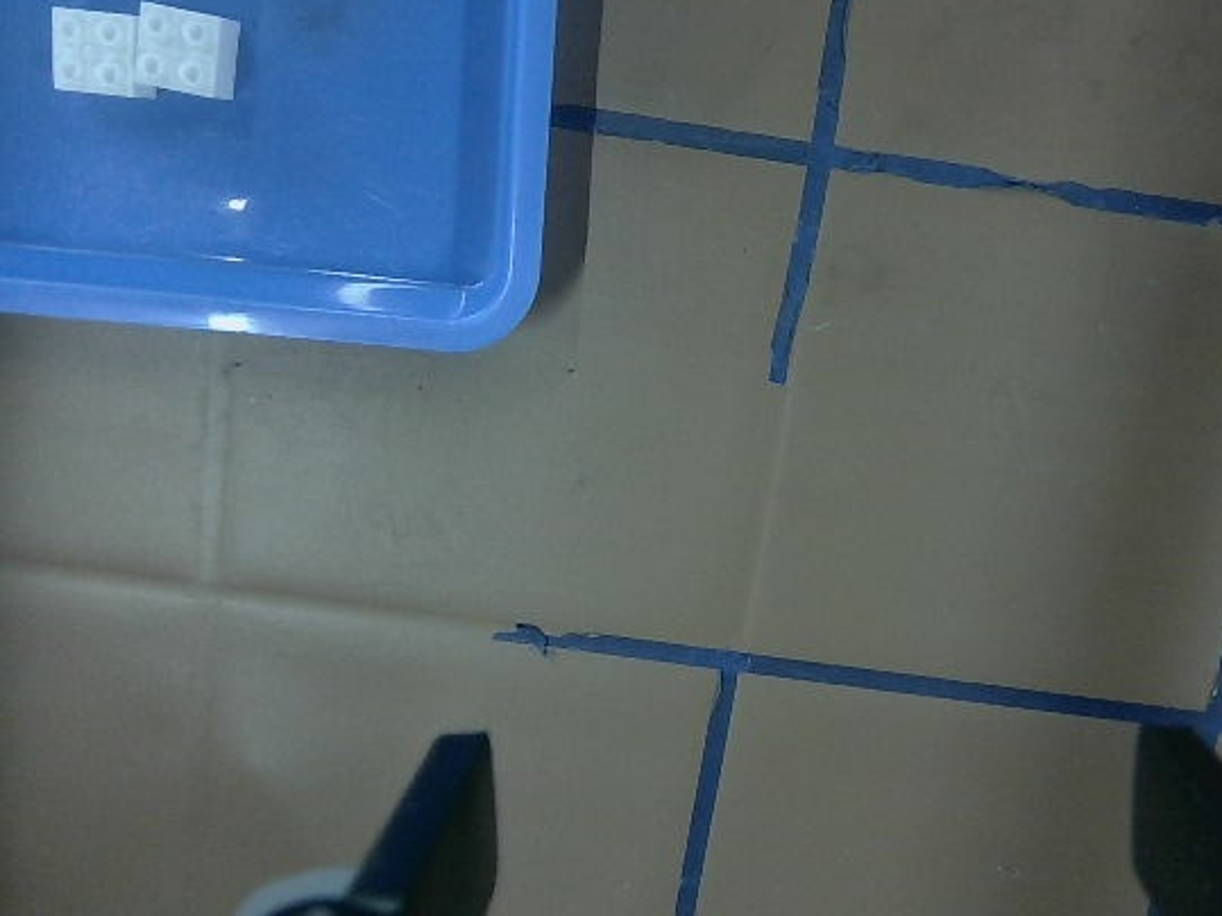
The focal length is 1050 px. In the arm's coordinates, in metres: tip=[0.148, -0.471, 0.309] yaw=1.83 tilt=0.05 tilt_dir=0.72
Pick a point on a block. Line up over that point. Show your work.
Block: at (184, 48)
Where the gripper would land: (742, 390)
Error right in the picture: about -0.221 m
Error up in the picture: about 0.149 m
Picture right, in the arm's axes = (cos(yaw), sin(yaw)) = (cos(1.83), sin(1.83)) = (-0.256, 0.967)
Picture up, in the arm's axes = (-sin(yaw), cos(yaw)) = (-0.967, -0.256)
Move = error right * picture right + error up * picture up = -0.221 * (-0.256, 0.967) + 0.149 * (-0.967, -0.256) = (-0.088, -0.252) m
Goal = tip + move = (0.148, -0.471) + (-0.088, -0.252) = (0.060, -0.723) m
Length of the move = sqrt((-0.088)^2 + (-0.252)^2) = 0.267 m
Lined up before the move (within 0.02 m)? 0.267 >= 0.02, so no
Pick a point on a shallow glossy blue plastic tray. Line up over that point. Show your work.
Shallow glossy blue plastic tray: at (359, 200)
Where the gripper would land: (742, 390)
Error right in the picture: about -0.164 m
Error up in the picture: about 0.088 m
Picture right, in the arm's axes = (cos(yaw), sin(yaw)) = (cos(1.83), sin(1.83)) = (-0.256, 0.967)
Picture up, in the arm's axes = (-sin(yaw), cos(yaw)) = (-0.967, -0.256)
Move = error right * picture right + error up * picture up = -0.164 * (-0.256, 0.967) + 0.088 * (-0.967, -0.256) = (-0.043, -0.181) m
Goal = tip + move = (0.148, -0.471) + (-0.043, -0.181) = (0.105, -0.652) m
Length of the move = sqrt((-0.043)^2 + (-0.181)^2) = 0.186 m
Lined up before the move (within 0.02 m)? 0.186 >= 0.02, so no
